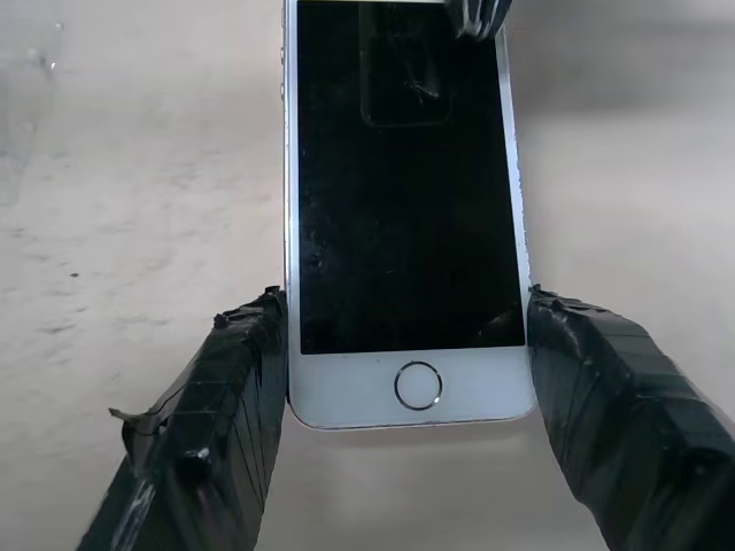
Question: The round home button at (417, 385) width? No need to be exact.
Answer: 0.01 meters

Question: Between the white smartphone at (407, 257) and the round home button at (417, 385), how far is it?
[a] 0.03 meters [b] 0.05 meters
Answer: [a] 0.03 meters

